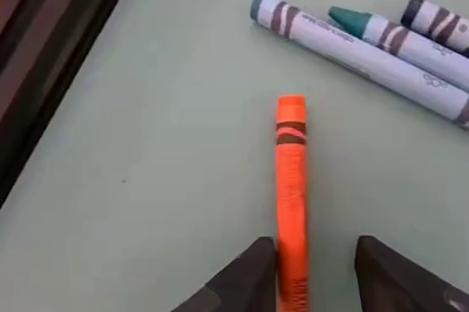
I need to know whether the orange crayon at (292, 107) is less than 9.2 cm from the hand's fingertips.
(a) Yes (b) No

a

